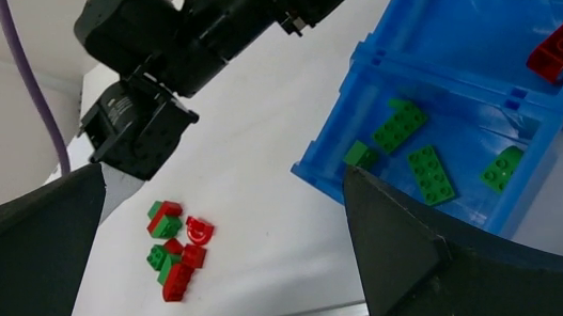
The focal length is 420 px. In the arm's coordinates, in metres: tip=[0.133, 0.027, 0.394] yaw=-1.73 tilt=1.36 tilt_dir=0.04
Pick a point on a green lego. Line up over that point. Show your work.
Green lego: at (436, 188)
Going straight down, the gripper lands at: (498, 258)
Offset right in the picture ≈ -0.041 m
Offset up in the picture ≈ 0.075 m
Picture right, in the arm's axes = (cos(yaw), sin(yaw)) = (cos(-1.73), sin(-1.73)) = (-0.159, -0.987)
Picture up, in the arm's axes = (-sin(yaw), cos(yaw)) = (0.987, -0.159)
Move = offset right × picture right + offset up × picture up = -0.041 × (-0.159, -0.987) + 0.075 × (0.987, -0.159) = (0.081, 0.029) m
New position = tip + move = (0.133, 0.027) + (0.081, 0.029) = (0.214, 0.056) m
Distance to move = √(0.081² + 0.029²) = 0.086 m
Lined up before moving (within 0.02 m)? 0.086 ≥ 0.02, so no
